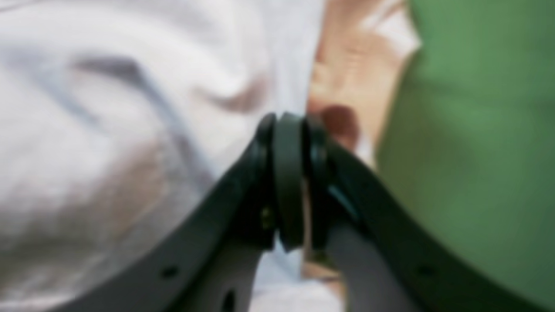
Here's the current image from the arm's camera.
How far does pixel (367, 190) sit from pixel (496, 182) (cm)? Straight line: 10.7 cm.
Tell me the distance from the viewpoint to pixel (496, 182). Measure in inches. Somewhere near 5.8 in.
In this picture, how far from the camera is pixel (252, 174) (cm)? Close to 8.8 cm.
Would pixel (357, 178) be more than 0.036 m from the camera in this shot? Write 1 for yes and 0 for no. 1
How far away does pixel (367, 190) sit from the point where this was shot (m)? It's about 0.080 m away.
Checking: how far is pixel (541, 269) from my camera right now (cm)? 14.1 cm.
